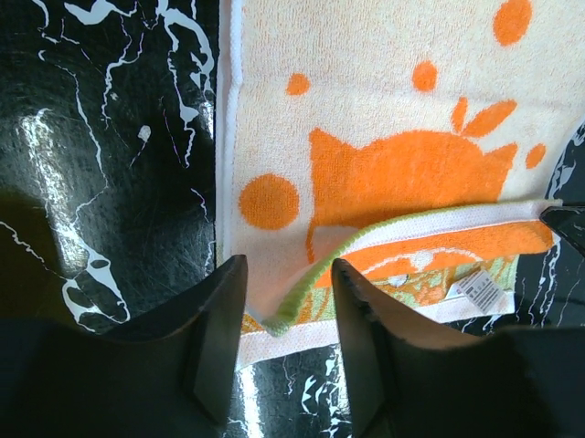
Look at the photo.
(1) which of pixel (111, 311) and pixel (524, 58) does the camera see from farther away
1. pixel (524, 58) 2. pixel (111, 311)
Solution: 1
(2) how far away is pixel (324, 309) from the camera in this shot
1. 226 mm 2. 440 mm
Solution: 1
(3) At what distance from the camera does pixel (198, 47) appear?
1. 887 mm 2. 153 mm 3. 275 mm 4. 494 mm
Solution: 2
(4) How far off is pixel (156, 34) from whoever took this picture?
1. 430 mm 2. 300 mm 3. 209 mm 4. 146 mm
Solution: 4
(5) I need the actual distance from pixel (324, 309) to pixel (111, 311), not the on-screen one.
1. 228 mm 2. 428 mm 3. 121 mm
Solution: 3
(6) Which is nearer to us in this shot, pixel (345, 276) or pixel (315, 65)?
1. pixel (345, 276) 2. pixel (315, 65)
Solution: 1
